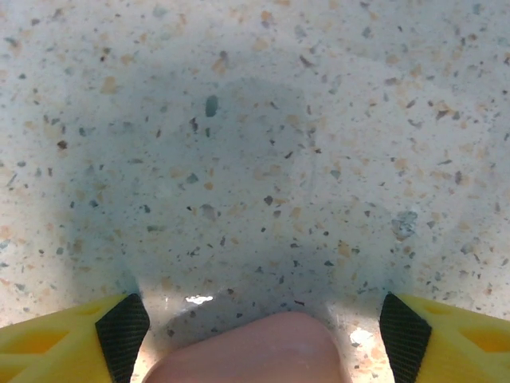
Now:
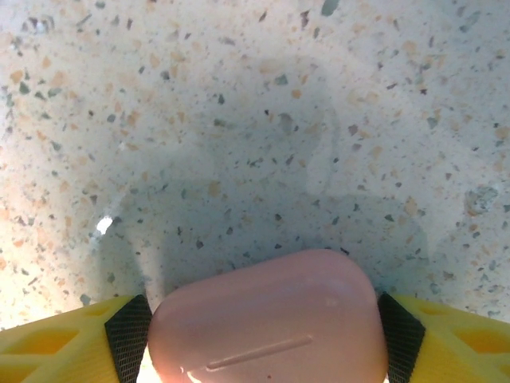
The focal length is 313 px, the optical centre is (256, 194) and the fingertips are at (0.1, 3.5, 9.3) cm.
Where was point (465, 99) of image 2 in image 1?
[357, 146]
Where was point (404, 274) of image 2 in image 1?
[361, 307]
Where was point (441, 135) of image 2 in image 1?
[347, 181]
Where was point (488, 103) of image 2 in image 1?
[378, 143]
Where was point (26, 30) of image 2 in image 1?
out of view
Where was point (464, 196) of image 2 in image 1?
[388, 226]
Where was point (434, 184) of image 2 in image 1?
[358, 224]
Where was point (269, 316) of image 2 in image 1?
out of view
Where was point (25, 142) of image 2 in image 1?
out of view
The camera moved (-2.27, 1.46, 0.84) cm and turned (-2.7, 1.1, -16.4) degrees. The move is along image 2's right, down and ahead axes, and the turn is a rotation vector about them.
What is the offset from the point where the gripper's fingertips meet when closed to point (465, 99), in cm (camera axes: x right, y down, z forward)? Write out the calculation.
In image 1: (357, 146)
Lens distortion: small
With the camera's turn undone = (357, 146) rotated by (2.7, -1.1, 16.4) degrees = (363, 161)
Disparity in x = 363 - 465 = -102 px
Pixels from centre = 363 - 256 = 107 px
Depth = (focal length × move right - pixels from centre × move ahead) / disparity = (313 × (-2.27) - 107 × 0.84) / (-102) = (-710.51 - 89.88) / (-102) = -800.39 / (-102) = 7.8 cm
Right of the camera = (x - centre x) × depth / focal length = (465 - 256) × 7.8 / 313 = 5.2 cm
Down from the camera = (y - centre y) × depth / focal length = (99 - 194) × 7.8 / 313 = -2.4 cm
From the fingertips = (right, down, depth) - fingertips = (5.2, -2.4, 7.8) - (0.1, 3.5, 9.3) = (5.1, -5.9, -1.5) cm
Is that point where the fingertips would close? no
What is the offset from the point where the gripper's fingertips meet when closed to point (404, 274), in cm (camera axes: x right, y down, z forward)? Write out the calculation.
In image 1: (361, 307)
Lens distortion: small
With the camera's turn undone = (361, 307) rotated by (2.7, -1.1, 16.4) degrees = (319, 314)
Disparity in x = 319 - 404 = -85 px
Pixels from centre = 319 - 256 = 63 px
Depth = (focal length × move right - pixels from centre × move ahead) / disparity = (313 × (-2.27) - 63 × 0.84) / (-85) = (-710.51 - 52.92) / (-85) = -763.43 / (-85) = 9.0 cm
Right of the camera = (x - centre x) × depth / focal length = (404 - 256) × 9.0 / 313 = 4.3 cm
Down from the camera = (y - centre y) × depth / focal length = (274 - 194) × 9.0 / 313 = 2.3 cm
From the fingertips = (right, down, depth) - fingertips = (4.3, 2.3, 9.0) - (0.1, 3.5, 9.3) = (4.2, -1.2, -0.3) cm
Is that point where the fingertips would close? maybe
